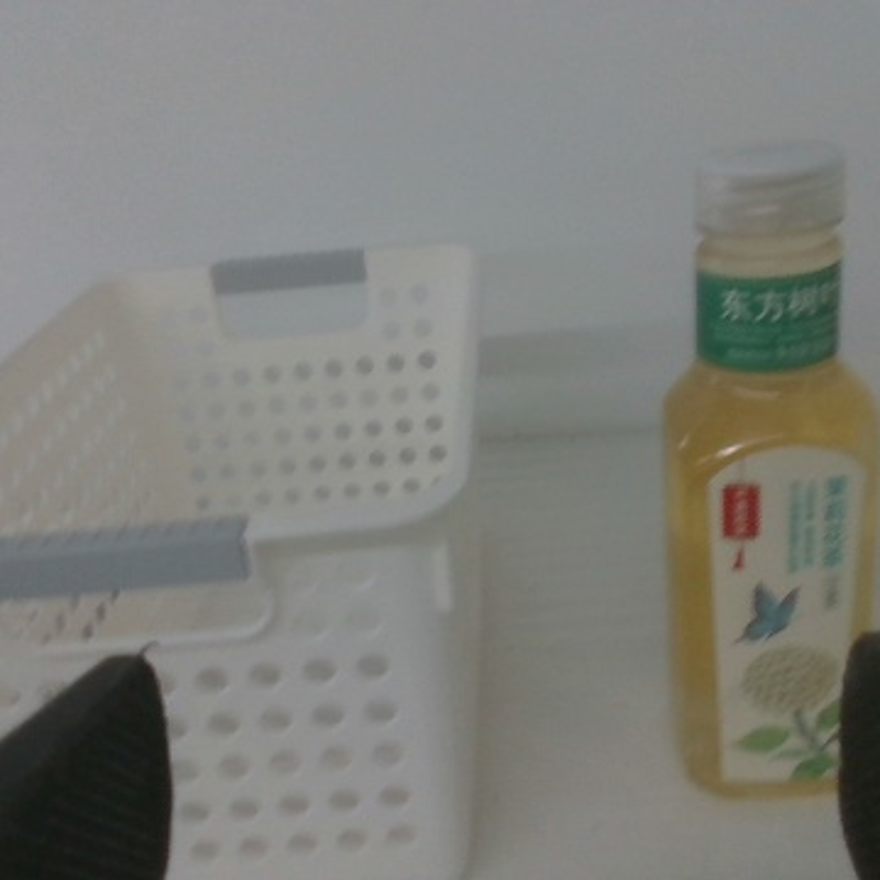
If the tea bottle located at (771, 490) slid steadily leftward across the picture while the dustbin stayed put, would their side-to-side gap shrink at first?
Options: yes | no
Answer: yes
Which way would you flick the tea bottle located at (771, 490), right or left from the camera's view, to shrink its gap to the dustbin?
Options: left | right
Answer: left
